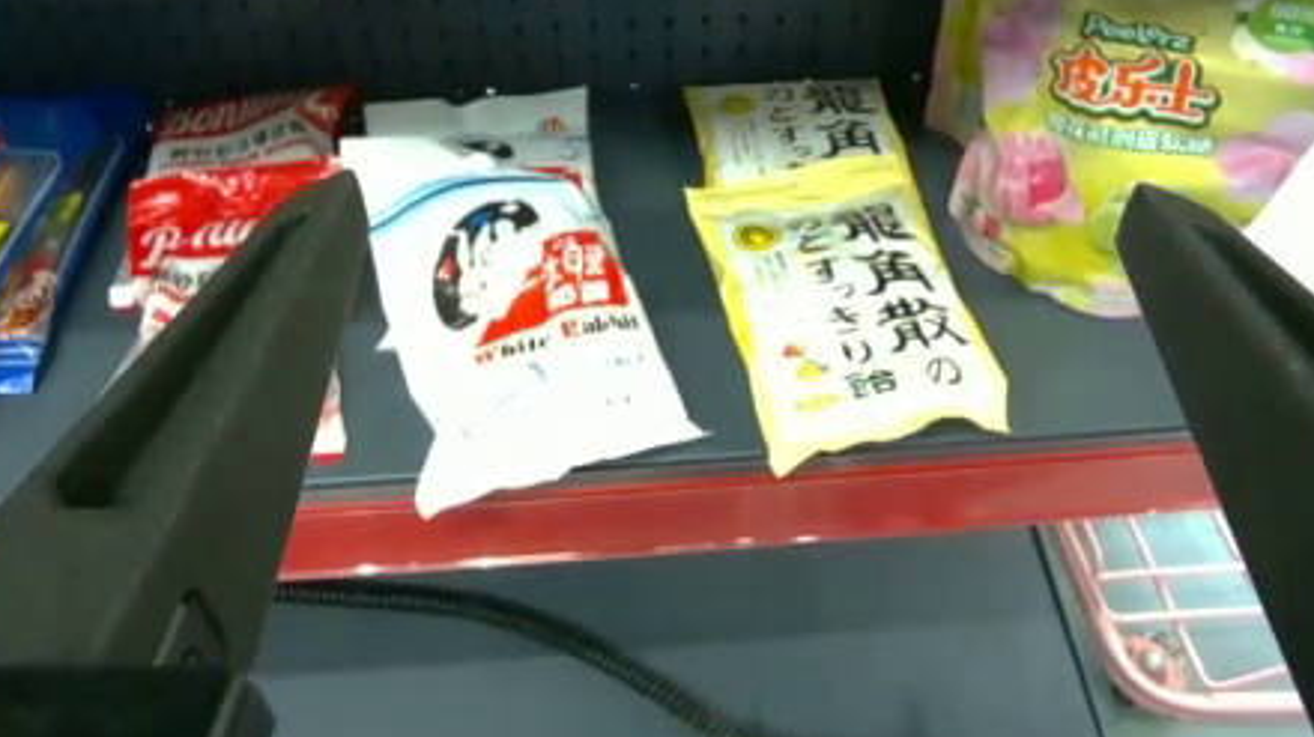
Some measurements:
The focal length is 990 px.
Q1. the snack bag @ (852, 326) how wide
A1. That'd be about 0.117 meters.

